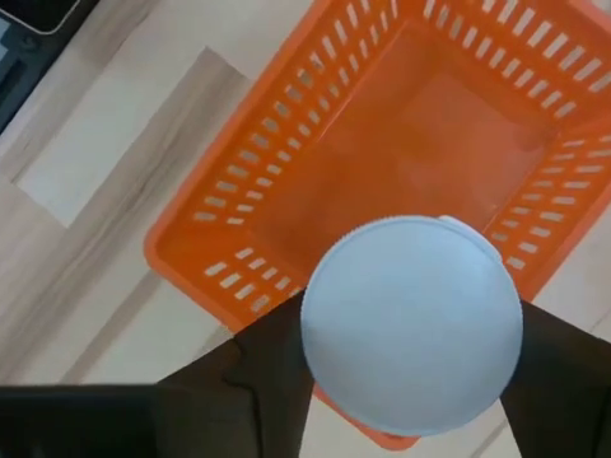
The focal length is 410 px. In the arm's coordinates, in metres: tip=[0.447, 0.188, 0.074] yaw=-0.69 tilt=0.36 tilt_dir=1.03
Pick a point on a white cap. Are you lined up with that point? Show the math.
White cap: at (413, 311)
Spot straight below the gripper: (400, 301)
Gap right in the picture ≈ 0.001 m
Gap up in the picture ≈ 0.003 m
Picture right, in the arm's axes = (cos(yaw), sin(yaw)) = (cos(-0.69), sin(-0.69)) = (0.771, -0.637)
Picture up, in the arm's axes = (-sin(yaw), cos(yaw)) = (0.637, 0.771)
Move = gap right · picture right + gap up · picture up = 0.001 · (0.771, -0.637) + 0.003 · (0.637, 0.771) = (0.003, 0.002) m
Goal = tip + move = (0.447, 0.188) + (0.003, 0.002) = (0.450, 0.190) m
Distance to move = √(0.003² + 0.002²) = 0.004 m
Lined up (within 0.02 m)? 0.004 < 0.02, so yes
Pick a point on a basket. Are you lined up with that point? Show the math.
Basket: at (480, 112)
Spot straight below the gripper: (400, 301)
Gap right in the picture ≈ 0.039 m
Gap up in the picture ≈ 0.071 m
Picture right, in the arm's axes = (cos(yaw), sin(yaw)) = (cos(-0.69), sin(-0.69)) = (0.771, -0.637)
Picture up, in the arm's axes = (-sin(yaw), cos(yaw)) = (0.637, 0.771)
Move = gap right · picture right + gap up · picture up = 0.039 · (0.771, -0.637) + 0.071 · (0.637, 0.771) = (0.075, 0.030) m
Goal = tip + move = (0.447, 0.188) + (0.075, 0.030) = (0.522, 0.218) m
Distance to move = √(0.075² + 0.030²) = 0.081 m
Lined up (within 0.02 m)? 0.081 ≥ 0.02, so no
